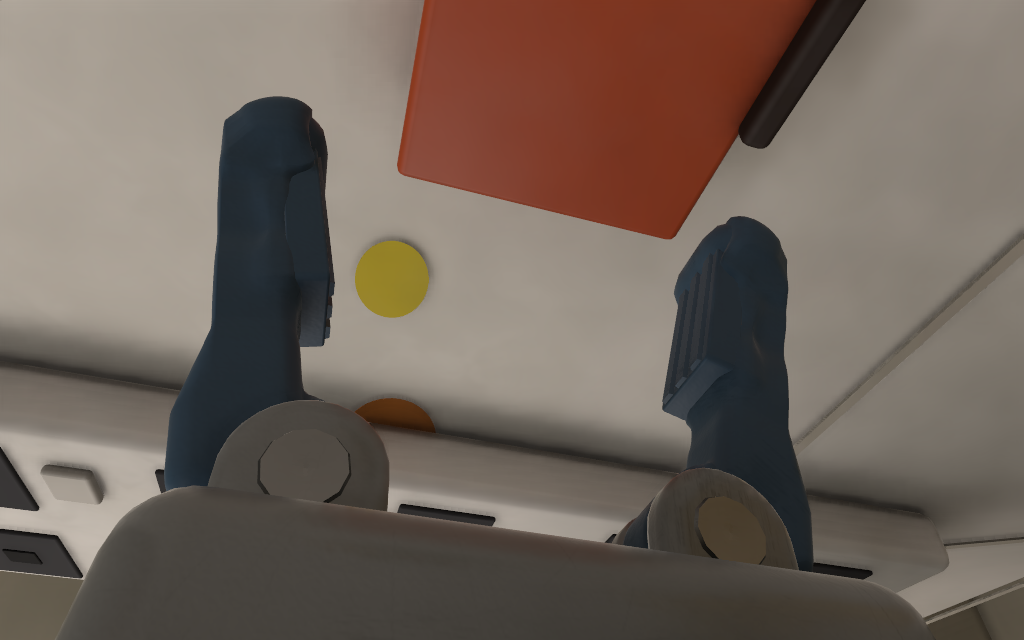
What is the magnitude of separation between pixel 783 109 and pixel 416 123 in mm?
117

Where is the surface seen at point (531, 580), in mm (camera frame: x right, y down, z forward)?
(2, 20, 48)

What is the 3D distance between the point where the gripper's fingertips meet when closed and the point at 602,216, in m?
0.118

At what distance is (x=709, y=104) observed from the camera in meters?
0.199

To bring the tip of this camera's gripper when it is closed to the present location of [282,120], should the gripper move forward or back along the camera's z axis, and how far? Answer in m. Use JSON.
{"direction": "back", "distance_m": 0.024}

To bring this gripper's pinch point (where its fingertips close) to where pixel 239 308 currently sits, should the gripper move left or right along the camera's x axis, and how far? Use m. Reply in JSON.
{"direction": "left", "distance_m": 0.036}

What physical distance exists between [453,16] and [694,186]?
10.2cm

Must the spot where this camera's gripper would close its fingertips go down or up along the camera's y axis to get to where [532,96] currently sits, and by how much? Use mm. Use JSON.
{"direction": "up", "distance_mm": 50}

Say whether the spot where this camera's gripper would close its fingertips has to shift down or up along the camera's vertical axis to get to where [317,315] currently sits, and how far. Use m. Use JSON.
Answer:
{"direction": "down", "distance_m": 0.022}

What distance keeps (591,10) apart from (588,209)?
7.2 centimetres

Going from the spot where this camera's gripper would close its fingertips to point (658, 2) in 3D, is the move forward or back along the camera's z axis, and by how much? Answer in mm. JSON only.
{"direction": "forward", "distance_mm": 55}

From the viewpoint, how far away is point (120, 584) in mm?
41

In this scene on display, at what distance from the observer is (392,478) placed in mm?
415

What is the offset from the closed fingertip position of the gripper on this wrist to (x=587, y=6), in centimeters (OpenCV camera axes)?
(2.1, -6.8, 5.6)

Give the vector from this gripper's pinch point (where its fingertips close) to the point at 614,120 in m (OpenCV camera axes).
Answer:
(0.033, -0.044, 0.082)

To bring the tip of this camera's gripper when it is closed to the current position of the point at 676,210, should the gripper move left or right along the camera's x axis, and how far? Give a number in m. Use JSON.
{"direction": "right", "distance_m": 0.061}

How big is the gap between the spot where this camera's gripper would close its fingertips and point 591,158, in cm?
10.3

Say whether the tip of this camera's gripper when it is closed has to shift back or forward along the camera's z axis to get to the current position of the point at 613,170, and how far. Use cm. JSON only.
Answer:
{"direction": "forward", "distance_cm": 9.7}

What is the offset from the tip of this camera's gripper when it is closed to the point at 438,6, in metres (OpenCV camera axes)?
(-0.023, -0.069, 0.057)

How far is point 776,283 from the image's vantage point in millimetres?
112
